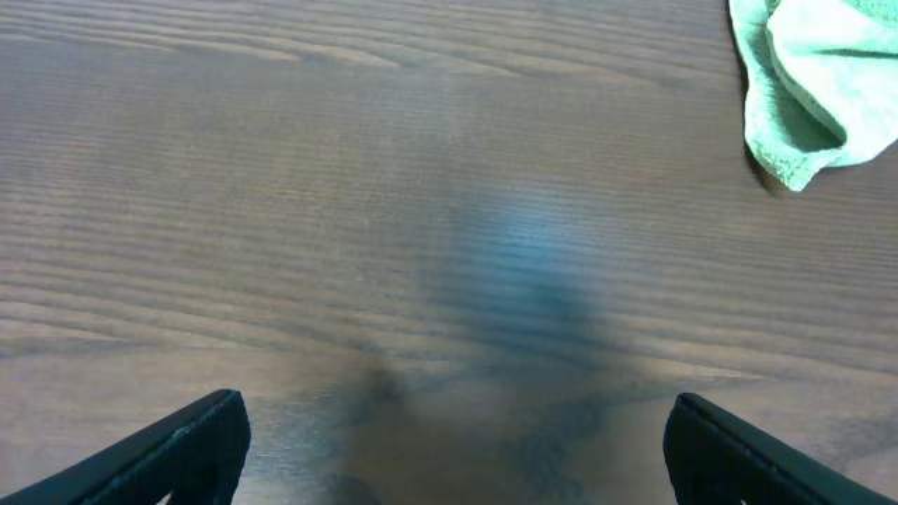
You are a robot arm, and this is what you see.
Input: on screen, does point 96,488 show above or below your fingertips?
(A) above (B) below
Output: (B) below
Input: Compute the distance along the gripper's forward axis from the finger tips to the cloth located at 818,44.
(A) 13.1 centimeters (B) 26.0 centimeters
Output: (B) 26.0 centimeters
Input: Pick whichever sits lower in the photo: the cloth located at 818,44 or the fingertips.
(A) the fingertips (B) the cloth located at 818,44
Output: (A) the fingertips
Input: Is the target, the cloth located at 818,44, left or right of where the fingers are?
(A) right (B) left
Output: (A) right
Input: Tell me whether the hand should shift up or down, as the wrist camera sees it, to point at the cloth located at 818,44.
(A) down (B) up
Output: (B) up
